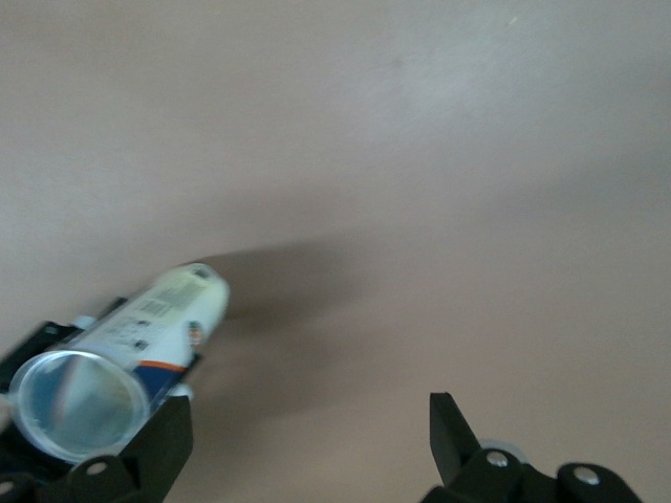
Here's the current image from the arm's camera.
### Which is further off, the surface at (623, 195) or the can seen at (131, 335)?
the surface at (623, 195)

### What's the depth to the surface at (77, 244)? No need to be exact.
approx. 17 inches

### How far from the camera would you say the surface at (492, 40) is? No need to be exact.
approx. 15 inches

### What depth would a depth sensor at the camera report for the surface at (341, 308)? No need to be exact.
approx. 18 inches

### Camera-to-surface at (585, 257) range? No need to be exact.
approx. 17 inches

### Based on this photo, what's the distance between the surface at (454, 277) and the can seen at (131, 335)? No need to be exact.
approx. 12 inches

